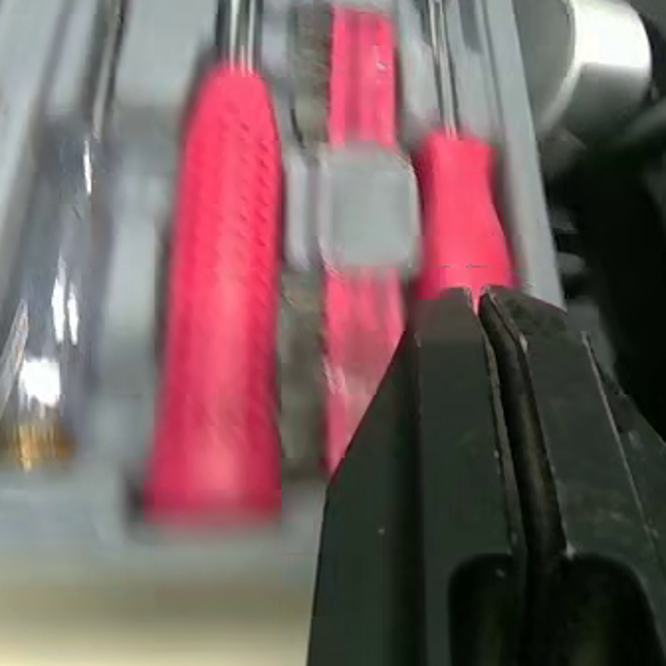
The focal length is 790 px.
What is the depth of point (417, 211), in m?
0.159
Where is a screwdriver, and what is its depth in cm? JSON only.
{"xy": [462, 240], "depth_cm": 15.5}
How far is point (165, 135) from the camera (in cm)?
16.4
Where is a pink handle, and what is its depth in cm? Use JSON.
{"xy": [217, 444], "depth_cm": 12.6}
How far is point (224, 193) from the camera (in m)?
0.150
